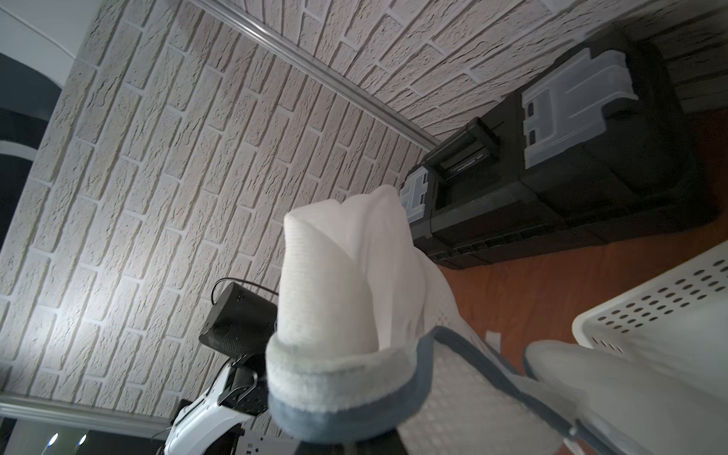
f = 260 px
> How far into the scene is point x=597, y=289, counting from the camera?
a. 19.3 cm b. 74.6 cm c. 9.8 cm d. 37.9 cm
d
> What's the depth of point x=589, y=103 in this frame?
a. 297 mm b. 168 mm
a
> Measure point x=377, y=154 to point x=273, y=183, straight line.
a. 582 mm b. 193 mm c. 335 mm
c
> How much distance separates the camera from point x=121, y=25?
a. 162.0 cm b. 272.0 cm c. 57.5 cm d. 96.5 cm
c
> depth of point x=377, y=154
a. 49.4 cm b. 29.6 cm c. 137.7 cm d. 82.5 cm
d
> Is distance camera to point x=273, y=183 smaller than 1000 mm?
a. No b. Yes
b
